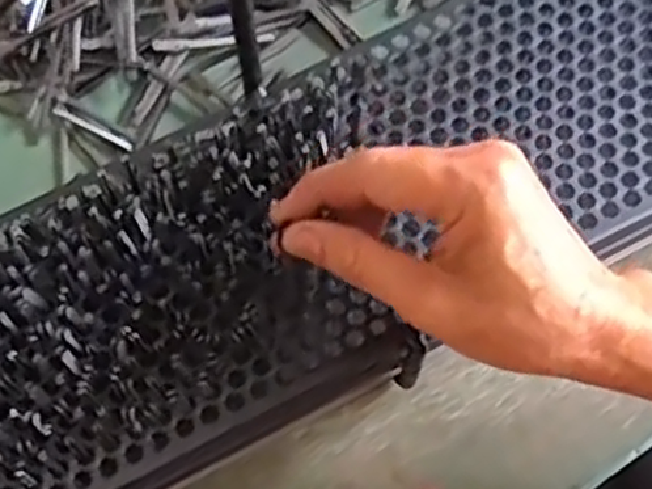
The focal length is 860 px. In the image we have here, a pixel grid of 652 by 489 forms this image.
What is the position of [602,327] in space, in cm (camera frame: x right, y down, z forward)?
(9.7, 3.0, 30.4)

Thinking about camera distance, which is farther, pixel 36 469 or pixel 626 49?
pixel 626 49

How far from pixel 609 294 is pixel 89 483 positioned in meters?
0.21

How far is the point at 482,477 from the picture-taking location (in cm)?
40.9

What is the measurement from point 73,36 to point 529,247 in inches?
12.37

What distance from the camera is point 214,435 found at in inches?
13.63

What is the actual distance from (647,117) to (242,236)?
201 millimetres

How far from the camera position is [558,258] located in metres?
0.30

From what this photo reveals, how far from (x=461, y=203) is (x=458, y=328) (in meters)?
0.04

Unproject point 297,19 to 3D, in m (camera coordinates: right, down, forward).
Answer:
(-0.017, -0.126, 0.519)

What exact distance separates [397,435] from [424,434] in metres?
0.01

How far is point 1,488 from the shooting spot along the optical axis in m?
0.33

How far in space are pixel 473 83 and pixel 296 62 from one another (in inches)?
4.85

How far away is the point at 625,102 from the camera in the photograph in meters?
0.43

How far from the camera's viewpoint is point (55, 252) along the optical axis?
36.8cm

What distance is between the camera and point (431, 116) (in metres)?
0.42

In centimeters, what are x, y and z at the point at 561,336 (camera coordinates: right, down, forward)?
(8.2, 3.3, 30.2)

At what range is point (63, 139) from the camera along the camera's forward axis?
489mm

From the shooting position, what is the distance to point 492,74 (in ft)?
1.41
